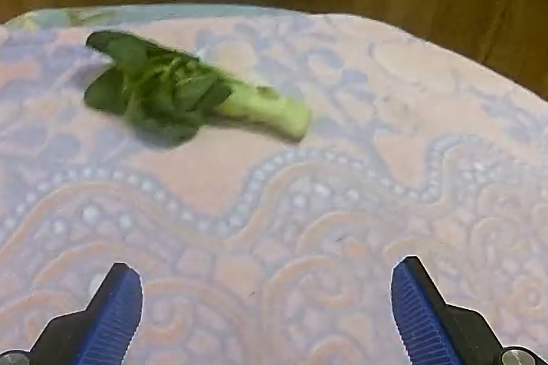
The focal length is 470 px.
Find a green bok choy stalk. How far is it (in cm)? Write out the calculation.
Pixel: (163, 91)
Opposite edges: (172, 143), (206, 63)
Size in pixels = sqrt((206 - 172)**2 + (143 - 63)**2) = 87 px
Actual size ~ 4.1 cm
Depth = focal length * actual size / size in pixels = 470 * 4.1 / 87 = 22.1 cm
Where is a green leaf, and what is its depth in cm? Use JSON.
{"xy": [104, 95], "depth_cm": 22.2}
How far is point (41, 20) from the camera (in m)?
0.273
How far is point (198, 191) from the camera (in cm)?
19.5
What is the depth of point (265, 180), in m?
0.207
